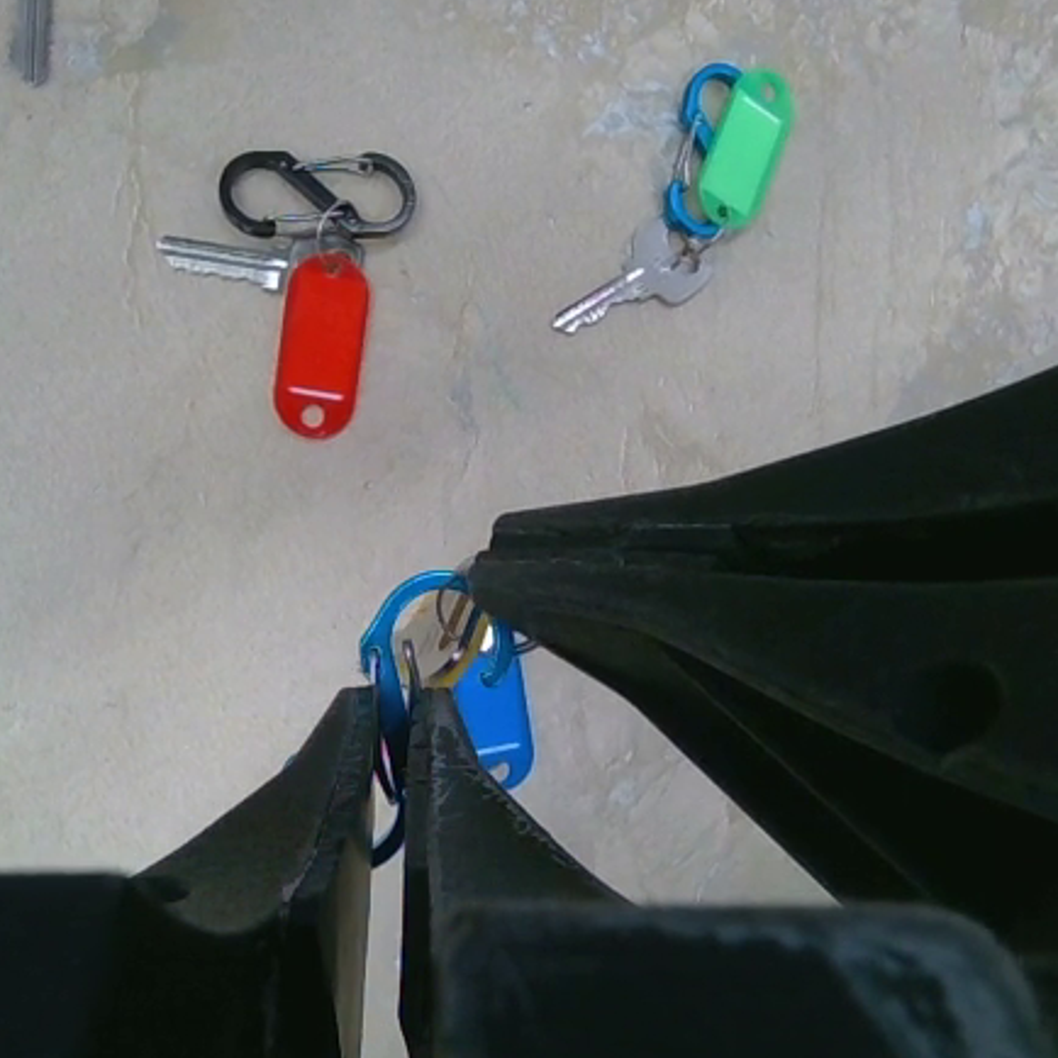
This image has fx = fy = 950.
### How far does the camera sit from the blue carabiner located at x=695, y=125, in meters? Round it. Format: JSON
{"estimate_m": 0.28}

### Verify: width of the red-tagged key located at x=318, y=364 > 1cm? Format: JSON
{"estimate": true}

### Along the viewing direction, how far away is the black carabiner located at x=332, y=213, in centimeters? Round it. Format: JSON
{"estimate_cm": 25}

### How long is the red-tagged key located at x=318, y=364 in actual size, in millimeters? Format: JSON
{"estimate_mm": 49}

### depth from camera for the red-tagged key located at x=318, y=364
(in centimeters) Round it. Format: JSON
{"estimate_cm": 25}

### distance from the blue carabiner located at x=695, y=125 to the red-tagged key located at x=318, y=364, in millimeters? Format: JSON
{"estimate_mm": 134}

